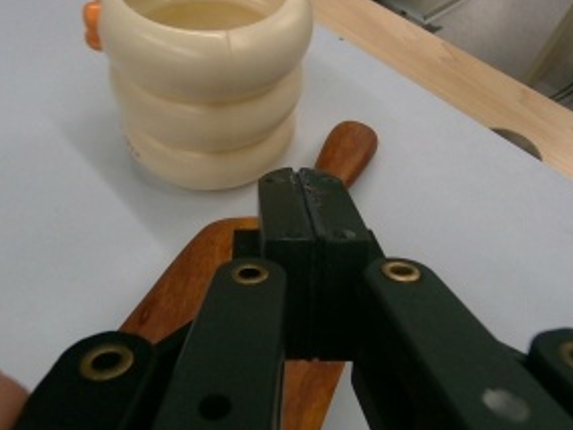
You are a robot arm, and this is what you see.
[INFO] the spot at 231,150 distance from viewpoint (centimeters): 23.3
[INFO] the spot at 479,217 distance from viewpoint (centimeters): 26.9
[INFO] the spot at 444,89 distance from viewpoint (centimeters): 36.9
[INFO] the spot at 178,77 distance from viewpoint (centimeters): 19.2
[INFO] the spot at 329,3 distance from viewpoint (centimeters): 41.7
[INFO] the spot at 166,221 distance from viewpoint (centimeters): 24.1
